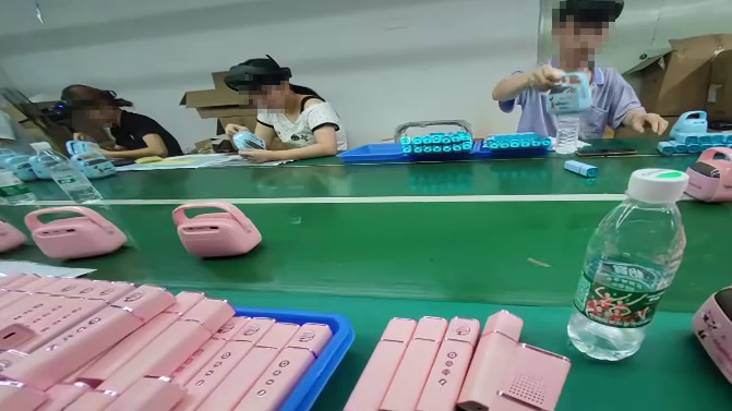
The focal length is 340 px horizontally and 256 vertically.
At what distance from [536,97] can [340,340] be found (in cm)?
131.7

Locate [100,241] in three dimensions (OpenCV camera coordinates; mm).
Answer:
(-466, 95, 733)

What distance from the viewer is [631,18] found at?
2.44m

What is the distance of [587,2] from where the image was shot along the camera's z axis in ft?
3.05

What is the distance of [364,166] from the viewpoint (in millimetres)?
1312

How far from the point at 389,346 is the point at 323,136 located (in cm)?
132.9

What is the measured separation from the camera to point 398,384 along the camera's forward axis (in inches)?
10.48

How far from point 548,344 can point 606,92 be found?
1367mm

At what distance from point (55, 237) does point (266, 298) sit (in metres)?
0.46

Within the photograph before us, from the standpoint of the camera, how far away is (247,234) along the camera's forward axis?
619 mm

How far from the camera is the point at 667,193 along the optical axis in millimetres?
182

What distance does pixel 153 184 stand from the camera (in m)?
1.74

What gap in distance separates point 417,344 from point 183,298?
0.826ft

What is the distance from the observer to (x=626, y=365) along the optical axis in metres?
0.25

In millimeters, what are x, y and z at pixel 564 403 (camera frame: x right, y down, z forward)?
(170, 227, 243)

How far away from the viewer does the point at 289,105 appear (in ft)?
5.08

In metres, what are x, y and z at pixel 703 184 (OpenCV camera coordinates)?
(0.627, -0.057, 0.530)
